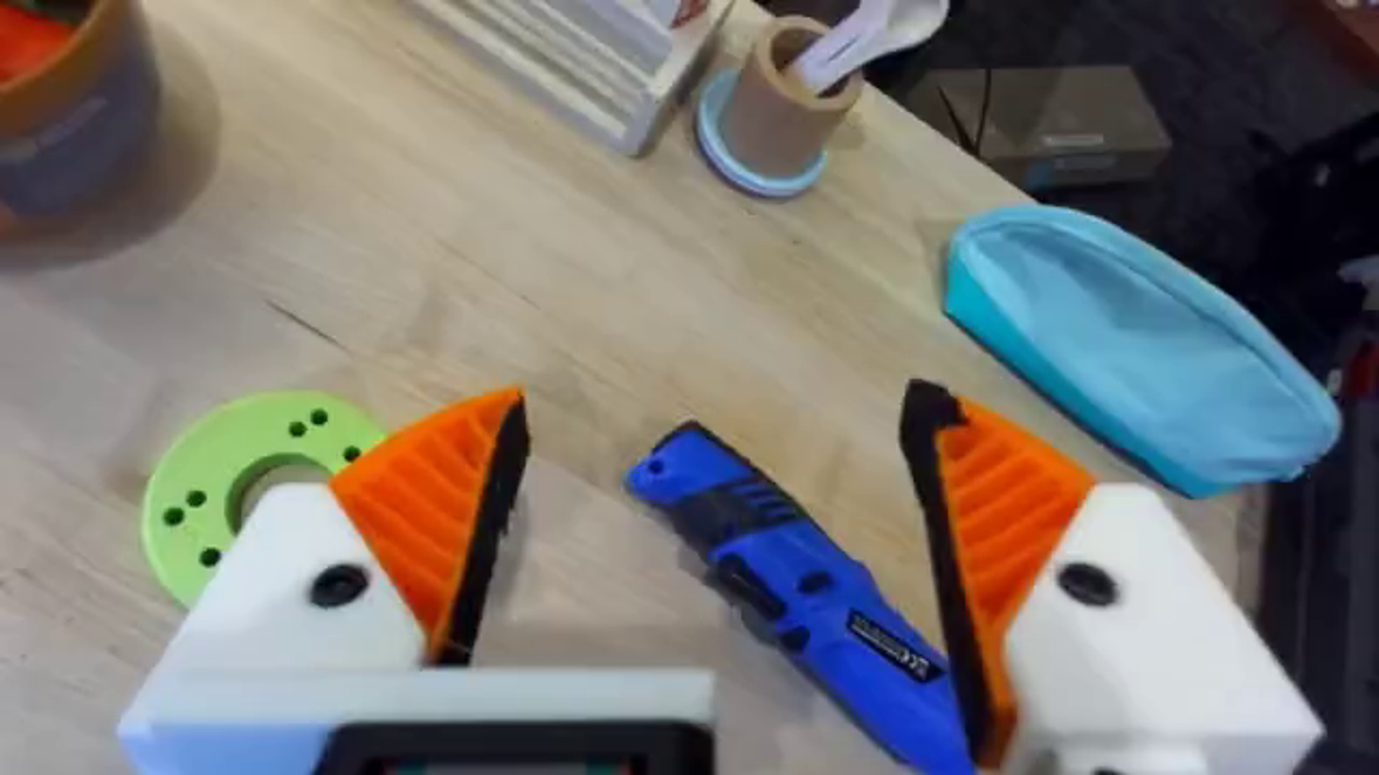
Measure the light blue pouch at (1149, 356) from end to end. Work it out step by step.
True size ≈ 23.0 cm
Opposite edges: (964, 225), (1305, 467)
Size in pixels = √((1305 - 964)² + (467 - 225)²) = 418 px
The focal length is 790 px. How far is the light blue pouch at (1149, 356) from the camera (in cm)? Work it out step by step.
Distance = focal length × true size / size in pixels = 790 × 23.0 / 418 = 43.5 cm
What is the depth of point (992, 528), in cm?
13.5
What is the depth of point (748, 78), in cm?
38.6
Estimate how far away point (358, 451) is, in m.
0.31
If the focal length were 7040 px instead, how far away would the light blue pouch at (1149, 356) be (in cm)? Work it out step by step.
Distance = focal length × true size / size in pixels = 7040 × 23.0 / 418 = 387.4 cm
